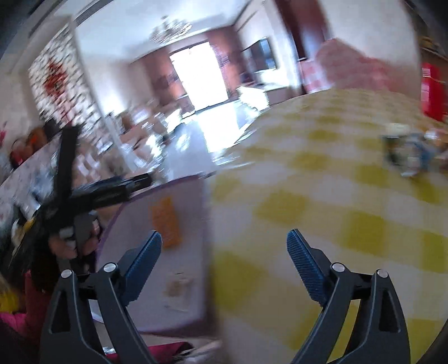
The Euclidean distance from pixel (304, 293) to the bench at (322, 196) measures 14 cm.
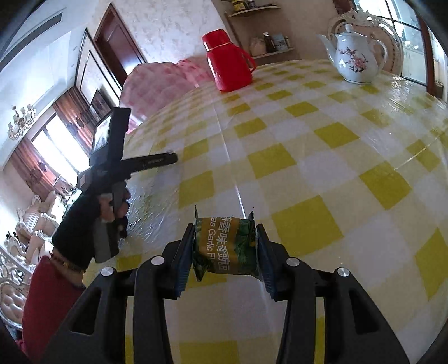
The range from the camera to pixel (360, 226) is 12 cm.
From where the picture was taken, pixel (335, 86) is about 32 cm away.
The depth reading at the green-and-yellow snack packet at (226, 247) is 10 cm.
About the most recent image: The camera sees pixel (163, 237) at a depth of 21 cm.
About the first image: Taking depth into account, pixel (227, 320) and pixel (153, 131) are 344 cm apart.
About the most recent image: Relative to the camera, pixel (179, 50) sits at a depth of 107 cm.
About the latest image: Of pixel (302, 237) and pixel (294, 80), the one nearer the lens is pixel (302, 237).
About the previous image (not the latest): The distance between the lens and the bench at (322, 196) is 21 cm.
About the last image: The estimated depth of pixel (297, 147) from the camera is 22 cm.
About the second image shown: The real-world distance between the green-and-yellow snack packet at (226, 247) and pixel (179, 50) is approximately 156 cm.
